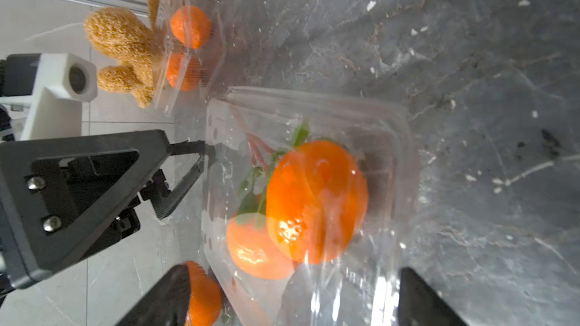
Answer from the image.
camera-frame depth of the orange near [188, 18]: Approximately 37.7cm.
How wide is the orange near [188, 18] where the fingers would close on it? Approximately 5.7cm.
